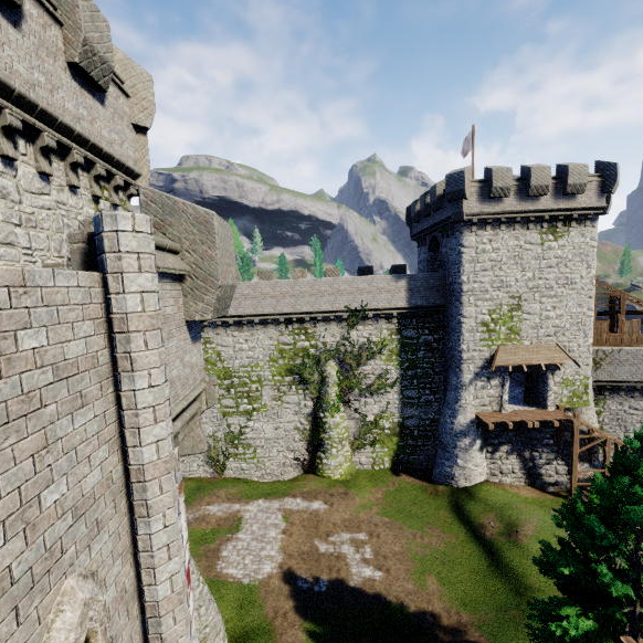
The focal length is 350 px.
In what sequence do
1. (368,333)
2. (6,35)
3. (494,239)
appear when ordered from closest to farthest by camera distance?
(6,35), (494,239), (368,333)

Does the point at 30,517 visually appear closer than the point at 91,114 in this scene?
Yes

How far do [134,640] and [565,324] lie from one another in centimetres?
2975

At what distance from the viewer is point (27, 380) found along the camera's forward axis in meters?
3.08

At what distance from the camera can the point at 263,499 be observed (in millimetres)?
25405

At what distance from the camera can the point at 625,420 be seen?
28.8 m

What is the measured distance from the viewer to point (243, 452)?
29.1 metres

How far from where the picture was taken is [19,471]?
2.93 meters

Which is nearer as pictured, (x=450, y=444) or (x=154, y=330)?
(x=154, y=330)

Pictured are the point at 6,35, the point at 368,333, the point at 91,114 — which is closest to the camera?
the point at 6,35

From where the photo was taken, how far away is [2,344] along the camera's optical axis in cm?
285

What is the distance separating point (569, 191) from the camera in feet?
80.1

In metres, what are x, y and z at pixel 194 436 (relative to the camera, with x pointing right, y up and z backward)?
(-2.42, -2.21, -6.64)

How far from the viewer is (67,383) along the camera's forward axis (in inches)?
142

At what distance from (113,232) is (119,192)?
892cm

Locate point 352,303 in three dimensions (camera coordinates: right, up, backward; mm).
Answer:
(2434, 1401, -27860)

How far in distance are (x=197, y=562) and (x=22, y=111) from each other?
21.7 m

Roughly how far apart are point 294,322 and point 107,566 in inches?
955

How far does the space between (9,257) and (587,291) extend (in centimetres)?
3164

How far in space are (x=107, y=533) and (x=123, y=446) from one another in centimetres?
99

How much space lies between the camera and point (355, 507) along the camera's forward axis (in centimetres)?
2483

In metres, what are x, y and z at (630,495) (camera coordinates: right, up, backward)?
(8.31, -4.70, -9.61)
